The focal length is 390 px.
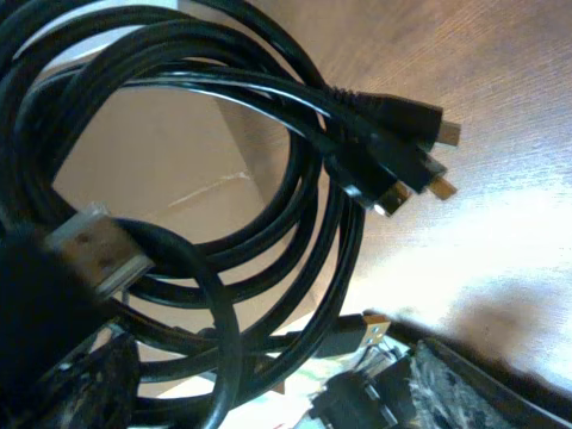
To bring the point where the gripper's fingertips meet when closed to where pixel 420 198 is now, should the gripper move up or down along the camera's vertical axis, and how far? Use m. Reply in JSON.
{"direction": "up", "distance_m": 0.050}

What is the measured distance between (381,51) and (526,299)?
0.764 feet

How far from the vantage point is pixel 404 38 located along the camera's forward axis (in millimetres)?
296

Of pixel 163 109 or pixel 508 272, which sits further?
pixel 163 109

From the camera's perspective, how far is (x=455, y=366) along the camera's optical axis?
0.249 feet

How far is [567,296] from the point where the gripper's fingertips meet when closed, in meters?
0.263

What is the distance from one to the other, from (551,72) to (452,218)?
156mm

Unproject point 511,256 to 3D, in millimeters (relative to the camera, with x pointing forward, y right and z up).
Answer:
(299, 174, -33)

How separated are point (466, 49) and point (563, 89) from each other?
0.220ft

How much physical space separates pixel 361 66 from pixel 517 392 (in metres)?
0.346

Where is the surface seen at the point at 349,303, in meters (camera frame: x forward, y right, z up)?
(0.734, 0.120, -0.168)

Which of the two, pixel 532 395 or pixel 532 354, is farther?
pixel 532 395

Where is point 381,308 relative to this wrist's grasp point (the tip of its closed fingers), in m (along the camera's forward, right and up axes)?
(0.500, 0.149, -0.109)

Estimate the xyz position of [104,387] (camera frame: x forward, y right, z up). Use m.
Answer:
(0.075, -0.036, -0.034)

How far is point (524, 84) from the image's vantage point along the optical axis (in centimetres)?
22.6

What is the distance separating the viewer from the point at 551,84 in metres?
0.213

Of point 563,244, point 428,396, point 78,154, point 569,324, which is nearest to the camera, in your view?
point 428,396

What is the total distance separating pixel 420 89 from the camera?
0.307 meters

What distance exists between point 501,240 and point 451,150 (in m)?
0.079

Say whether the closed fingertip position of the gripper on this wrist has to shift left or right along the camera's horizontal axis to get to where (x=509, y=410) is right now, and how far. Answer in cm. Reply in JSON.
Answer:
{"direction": "right", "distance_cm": 3.7}

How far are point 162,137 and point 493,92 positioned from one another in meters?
0.806

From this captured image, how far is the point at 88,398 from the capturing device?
7.0cm

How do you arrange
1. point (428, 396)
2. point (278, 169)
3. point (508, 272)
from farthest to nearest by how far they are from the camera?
point (278, 169) → point (508, 272) → point (428, 396)

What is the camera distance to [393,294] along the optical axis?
536mm

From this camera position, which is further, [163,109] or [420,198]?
[163,109]

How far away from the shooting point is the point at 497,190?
11.13 inches

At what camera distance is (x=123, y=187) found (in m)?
0.906
